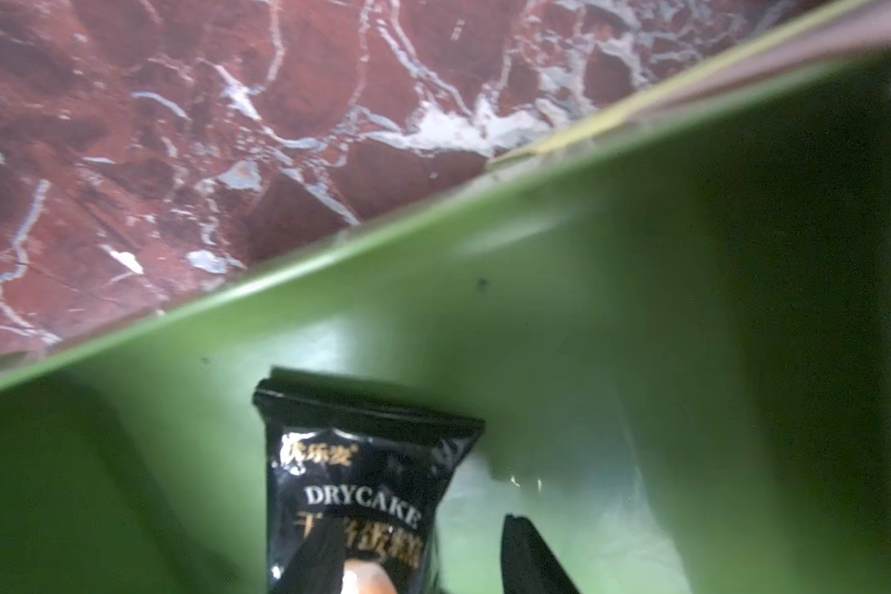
The black packet @ 367,450 lies to the gripper's left.
To bring the jaws onto the black packet @ 367,450 vertically in the wrist view, the gripper should travel 0.4 in up.
The axial distance from the jaws to the black packet @ 367,450 is 0.6 in.
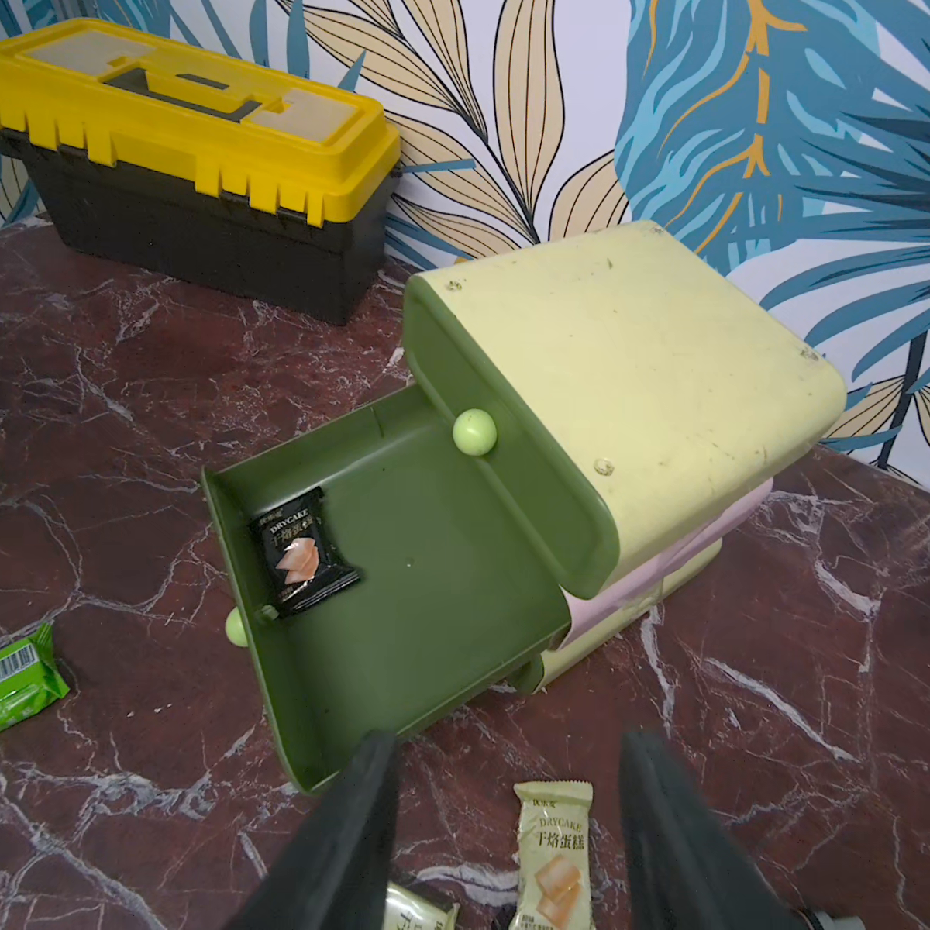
The pale yellow packet lies to the gripper's right.
To bring the jaws onto the pale yellow packet vertically in the wrist view, the gripper should travel 10.3 in down.
The axial distance from the jaws to the pale yellow packet is 5.0 in.
